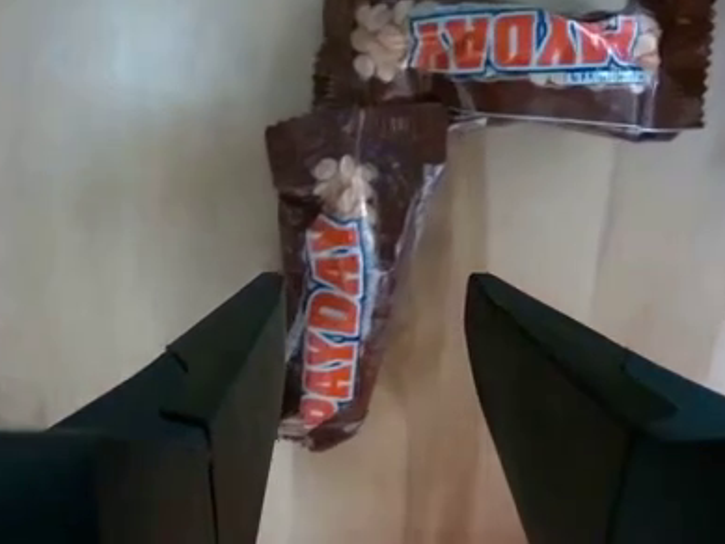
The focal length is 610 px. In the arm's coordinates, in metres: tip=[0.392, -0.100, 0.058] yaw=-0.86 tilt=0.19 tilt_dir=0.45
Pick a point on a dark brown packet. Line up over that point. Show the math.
Dark brown packet: pixel (655, 112)
Going straight down, the gripper lands at: (375, 265)
Error right in the picture ≈ 0.070 m
Error up in the picture ≈ 0.034 m
Picture right, in the arm's axes = (cos(yaw), sin(yaw)) = (cos(-0.86), sin(-0.86)) = (0.652, -0.758)
Picture up, in the arm's axes = (-sin(yaw), cos(yaw)) = (0.758, 0.652)
Move = error right × picture right + error up × picture up = 0.070 × (0.652, -0.758) + 0.034 × (0.758, 0.652) = (0.071, -0.031) m
Target = tip + move = (0.392, -0.100) + (0.071, -0.031) = (0.463, -0.131) m
Distance to move = √(0.071² + (-0.031)²) = 0.077 m
Already lined up (within 0.02 m)? 0.077 ≥ 0.02, so no
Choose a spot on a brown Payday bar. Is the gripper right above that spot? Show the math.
Brown Payday bar: pixel (356, 159)
Going straight down, the gripper lands at: (375, 265)
Error right in the picture ≈ -0.003 m
Error up in the picture ≈ 0.024 m
Picture right, in the arm's axes = (cos(yaw), sin(yaw)) = (cos(-0.86), sin(-0.86)) = (0.652, -0.758)
Picture up, in the arm's axes = (-sin(yaw), cos(yaw)) = (0.758, 0.652)
Move = error right × picture right + error up × picture up = -0.003 × (0.652, -0.758) + 0.024 × (0.758, 0.652) = (0.016, 0.018) m
Target = tip + move = (0.392, -0.100) + (0.016, 0.018) = (0.408, -0.082) m
Distance to move = √(0.016² + 0.018²) = 0.024 m
Lined up (within 0.02 m)? 0.024 ≥ 0.02, so no
